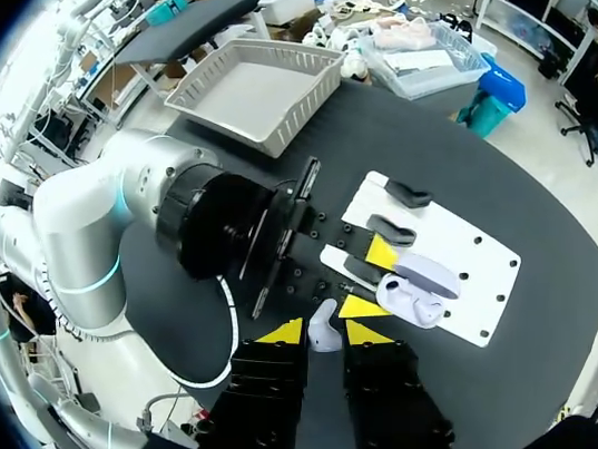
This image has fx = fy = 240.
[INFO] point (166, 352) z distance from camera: 36.0cm
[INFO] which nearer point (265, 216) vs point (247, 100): Point (265, 216)
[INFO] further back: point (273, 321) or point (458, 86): Point (458, 86)
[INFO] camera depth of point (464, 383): 23.1cm
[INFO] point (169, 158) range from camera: 18.1cm
